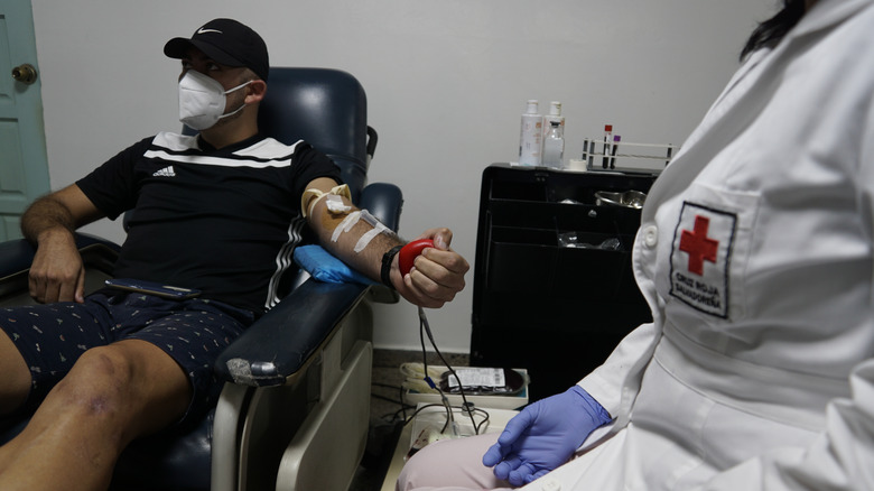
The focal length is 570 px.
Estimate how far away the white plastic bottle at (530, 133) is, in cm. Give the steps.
Opposite edges: (533, 99), (530, 166)
Real size ≈ 21.0 cm
Size in pixels = sqrt((533 - 530)^2 + (166 - 99)^2) = 67 px
Depth = focal length * real size / size in pixels = 570 * 21.0 / 67 = 178.7 cm
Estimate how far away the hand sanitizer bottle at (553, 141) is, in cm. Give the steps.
Opposite edges: (555, 120), (552, 168)
Real size ≈ 15.3 cm
Size in pixels = sqrt((555 - 552)^2 + (168 - 120)^2) = 48 px
Depth = focal length * real size / size in pixels = 570 * 15.3 / 48 = 181.7 cm
